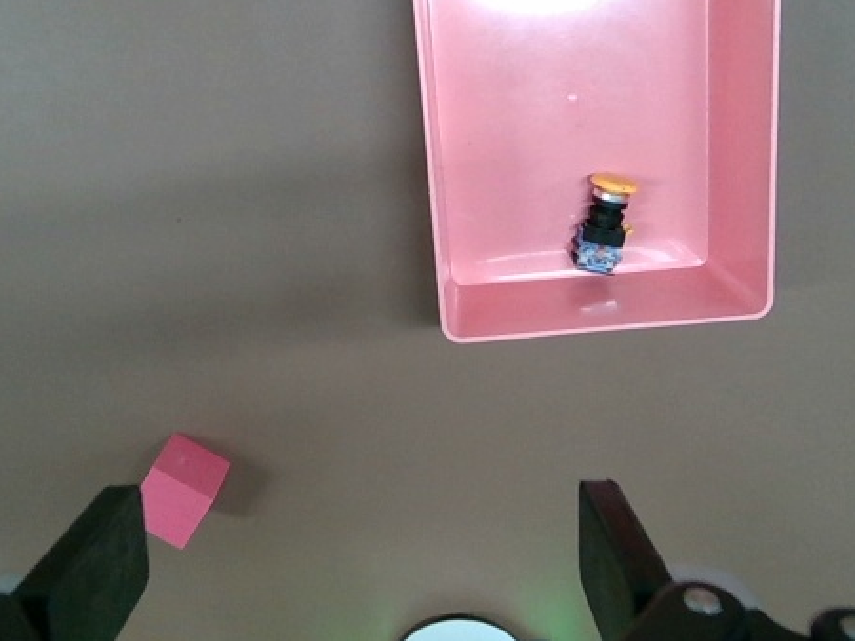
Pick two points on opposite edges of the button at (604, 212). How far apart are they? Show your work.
Actual size: about 7.8 cm
Edge pixels: (592, 270), (612, 178)
Size in the image = sqrt((612 - 592)^2 + (270 - 178)^2) = 94 px
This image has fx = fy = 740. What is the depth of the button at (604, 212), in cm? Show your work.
Depth = focal length * actual size / size in the image = 740 * 7.8 / 94 = 61.4 cm
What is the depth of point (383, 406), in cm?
67.1
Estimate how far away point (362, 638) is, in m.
0.734
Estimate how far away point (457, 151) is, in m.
0.613
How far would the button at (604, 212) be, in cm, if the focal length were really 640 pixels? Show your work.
Depth = focal length * actual size / size in the image = 640 * 7.8 / 94 = 53.1 cm
